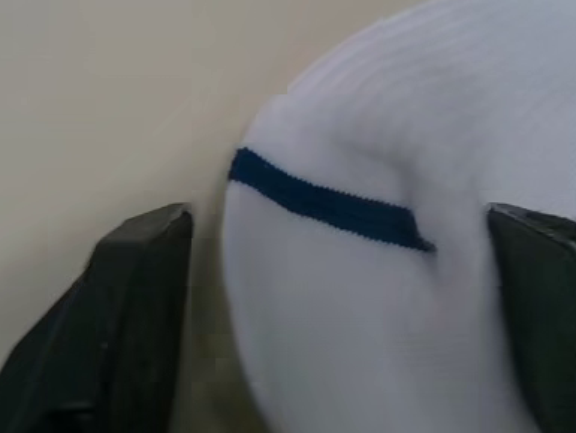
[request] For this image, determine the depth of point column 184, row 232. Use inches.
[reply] Approx. 3 inches.
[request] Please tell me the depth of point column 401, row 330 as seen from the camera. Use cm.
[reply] Approx. 9 centimeters.
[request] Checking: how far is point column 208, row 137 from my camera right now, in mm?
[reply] Approx. 106 millimeters.
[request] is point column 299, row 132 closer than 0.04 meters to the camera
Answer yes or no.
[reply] No.
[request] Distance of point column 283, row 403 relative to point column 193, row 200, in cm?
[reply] Approx. 4 centimeters.
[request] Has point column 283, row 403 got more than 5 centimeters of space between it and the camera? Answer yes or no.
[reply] Yes.
